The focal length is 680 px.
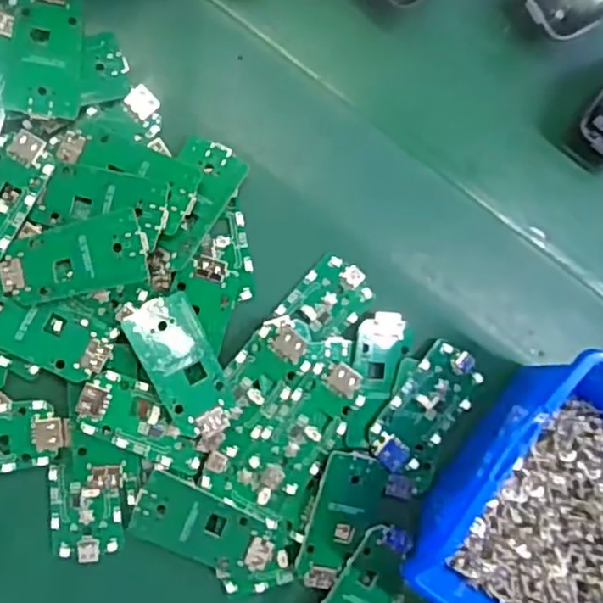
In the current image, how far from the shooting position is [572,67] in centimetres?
35.5

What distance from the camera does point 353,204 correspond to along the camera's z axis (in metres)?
0.330

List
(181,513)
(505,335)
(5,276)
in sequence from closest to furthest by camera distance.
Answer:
1. (5,276)
2. (181,513)
3. (505,335)

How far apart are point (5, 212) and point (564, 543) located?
288 mm

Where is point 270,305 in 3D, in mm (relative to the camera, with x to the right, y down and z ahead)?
(-17, 0, 320)

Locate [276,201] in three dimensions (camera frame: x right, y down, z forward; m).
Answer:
(-0.013, -0.049, 0.320)

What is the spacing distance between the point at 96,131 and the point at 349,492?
0.200 meters

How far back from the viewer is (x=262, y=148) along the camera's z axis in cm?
31.6

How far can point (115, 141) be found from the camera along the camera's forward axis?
0.289 m

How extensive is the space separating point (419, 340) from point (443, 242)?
49mm

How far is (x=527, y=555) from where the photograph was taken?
0.324m

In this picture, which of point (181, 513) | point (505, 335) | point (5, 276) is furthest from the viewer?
point (505, 335)

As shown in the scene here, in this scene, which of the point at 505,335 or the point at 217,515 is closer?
the point at 217,515

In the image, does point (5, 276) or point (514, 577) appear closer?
point (5, 276)

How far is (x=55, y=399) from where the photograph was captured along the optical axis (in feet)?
0.981

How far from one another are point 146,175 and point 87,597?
0.193 metres

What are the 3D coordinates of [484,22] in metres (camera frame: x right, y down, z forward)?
(0.092, -0.145, 0.352)

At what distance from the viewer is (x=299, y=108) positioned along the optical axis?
0.322 metres

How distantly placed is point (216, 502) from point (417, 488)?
0.312 ft

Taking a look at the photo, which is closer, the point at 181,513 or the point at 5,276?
the point at 5,276

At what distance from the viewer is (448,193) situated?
1.120 ft

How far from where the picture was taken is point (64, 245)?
0.281 m

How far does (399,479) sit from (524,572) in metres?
0.064
